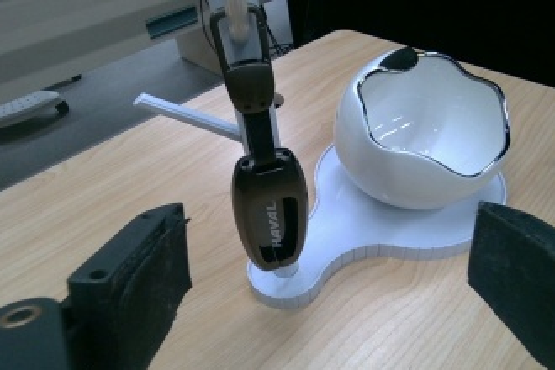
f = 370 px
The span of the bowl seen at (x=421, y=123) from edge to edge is 12 centimetres.
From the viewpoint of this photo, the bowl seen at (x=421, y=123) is 34 centimetres away.
